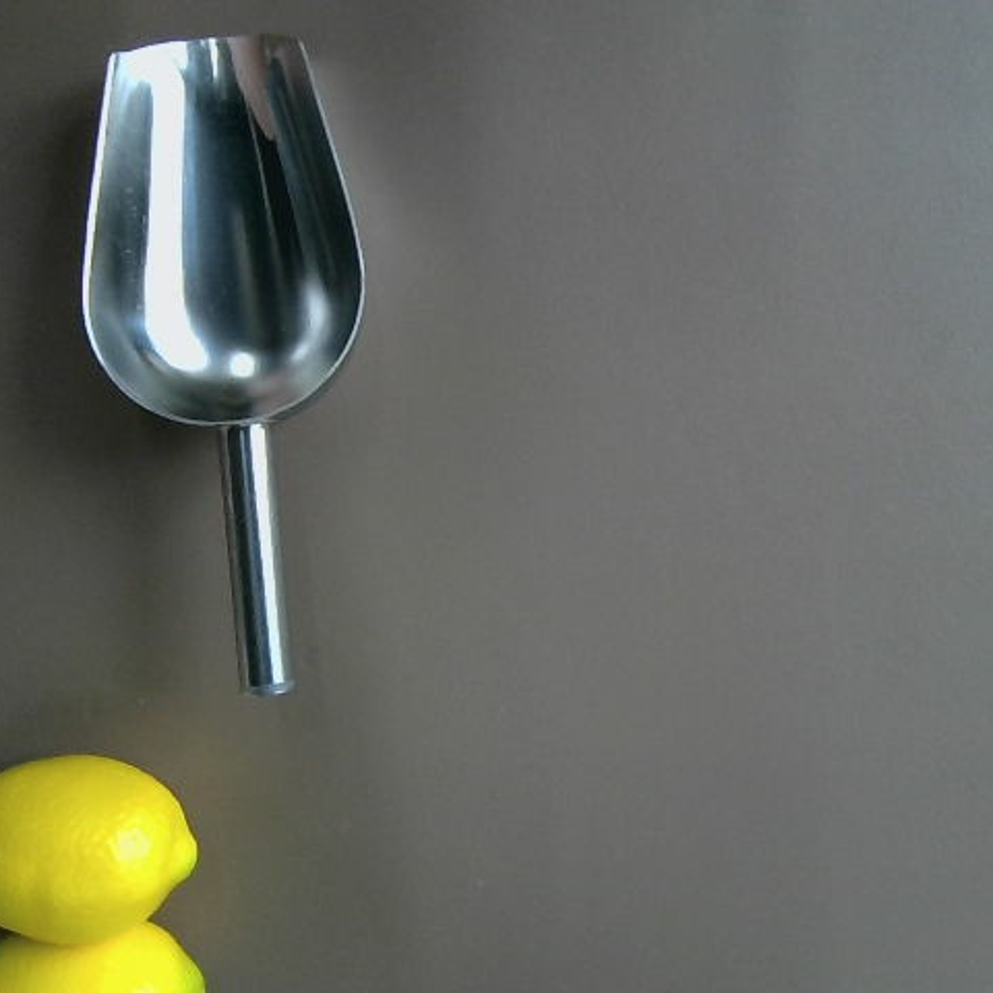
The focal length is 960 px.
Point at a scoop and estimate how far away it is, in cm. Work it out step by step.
Pixel: (224, 267)
Edge pixels: (102, 365), (340, 365)
Span in pixels = 340 - 102 = 238 px
Real span ≈ 8.1 cm
Depth = focal length * real span / span in pixels = 960 * 8.1 / 238 = 32.7 cm
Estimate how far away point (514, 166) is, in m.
0.367
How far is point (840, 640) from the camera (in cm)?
39.6
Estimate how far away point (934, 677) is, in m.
0.399
